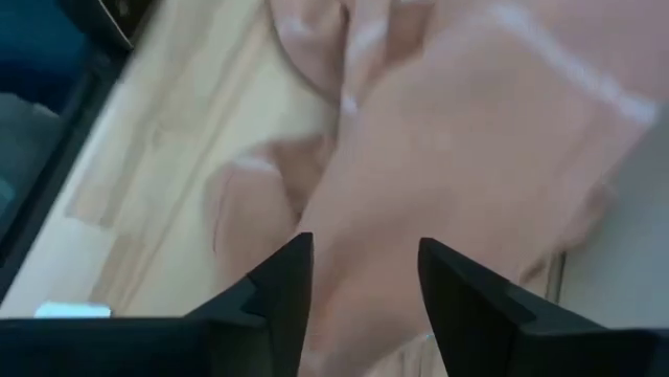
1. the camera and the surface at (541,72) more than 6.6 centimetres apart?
yes
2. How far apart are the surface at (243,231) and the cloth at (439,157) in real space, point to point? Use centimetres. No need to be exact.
Around 12 centimetres, point to point.
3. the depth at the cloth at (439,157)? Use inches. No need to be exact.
I'd say 7 inches.
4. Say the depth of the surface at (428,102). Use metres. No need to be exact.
It's about 0.17 metres away.
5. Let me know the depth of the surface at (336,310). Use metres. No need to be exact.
The depth is 0.16 metres.
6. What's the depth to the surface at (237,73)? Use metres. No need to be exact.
It's 0.22 metres away.
